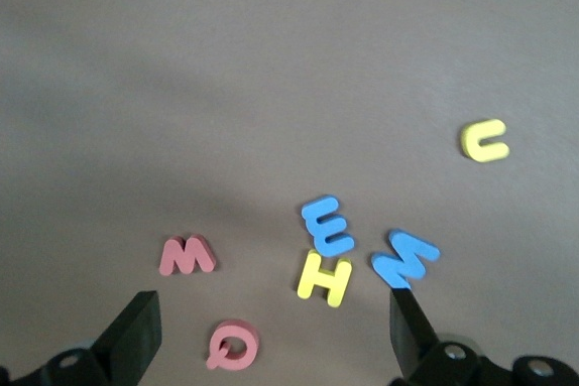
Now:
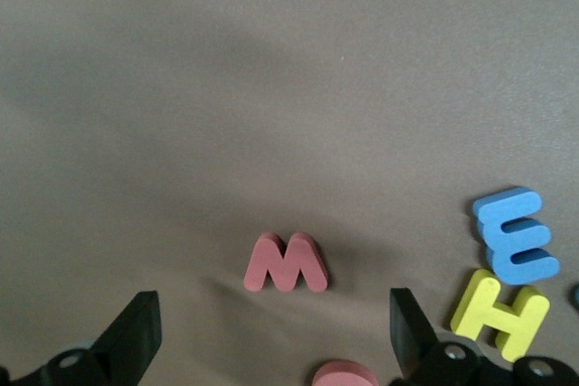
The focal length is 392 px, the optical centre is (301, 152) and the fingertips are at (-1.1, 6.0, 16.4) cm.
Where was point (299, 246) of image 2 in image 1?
[194, 243]
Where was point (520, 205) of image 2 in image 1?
[326, 206]
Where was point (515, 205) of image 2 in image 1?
[323, 206]
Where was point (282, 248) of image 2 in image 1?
[183, 245]
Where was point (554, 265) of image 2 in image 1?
[351, 242]
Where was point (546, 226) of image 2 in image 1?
[343, 218]
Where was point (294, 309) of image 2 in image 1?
[195, 286]
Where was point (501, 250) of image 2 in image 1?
[318, 235]
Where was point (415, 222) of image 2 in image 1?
[266, 221]
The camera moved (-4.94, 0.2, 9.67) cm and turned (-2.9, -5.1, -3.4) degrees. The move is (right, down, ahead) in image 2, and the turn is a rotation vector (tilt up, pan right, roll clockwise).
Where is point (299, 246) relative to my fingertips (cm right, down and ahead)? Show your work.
In image 1: (194, 243)
Lens distortion: small
Without the rotation = (194, 243) rotated by (2.9, 5.1, 3.4) degrees = (227, 215)
Shift in x = 227 - 299 = -72 px
Pixels from centre = 227 - 301 = -74 px
Depth = (focal length × move right - pixels from centre × move ahead) / shift = (392 × (-4.94) - (-74) × 9.67) / (-72) = (-1936.48 - (-715.58)) / (-72) = -1220.9 / (-72) = 17.0 cm
Right of the camera = (x - centre x) × depth / focal length = (299 - 301) × 17.0 / 392 = -0.1 cm
Down from the camera = (y - centre y) × depth / focal length = (246 - 152) × 17.0 / 392 = 4.1 cm
Offset = (right, down, depth) - fingertips = (-0.1, 4.1, 17.0) - (-1.1, 6.0, 16.4) = (1.0, -1.9, 0.6) cm
Would closing now pinch that exact spot? no
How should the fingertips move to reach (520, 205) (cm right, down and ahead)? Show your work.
In image 1: (326, 206)
Lens distortion: small
Without the rotation = (326, 206) rotated by (2.9, 5.1, 3.4) degrees = (358, 189)
Shift in x = 358 - 520 = -162 px
Pixels from centre = 358 - 301 = 57 px
Depth = (focal length × move right - pixels from centre × move ahead) / shift = (392 × (-4.94) - 57 × 9.67) / (-162) = (-1936.48 - 551.19) / (-162) = -2487.67 / (-162) = 15.4 cm
Right of the camera = (x - centre x) × depth / focal length = (520 - 301) × 15.4 / 392 = 8.6 cm
Down from the camera = (y - centre y) × depth / focal length = (205 - 152) × 15.4 / 392 = 2.1 cm
Offset = (right, down, depth) - fingertips = (8.6, 2.1, 15.4) - (-1.1, 6.0, 16.4) = (9.7, -3.9, -1.0) cm
Would closing now pinch that exact spot? no
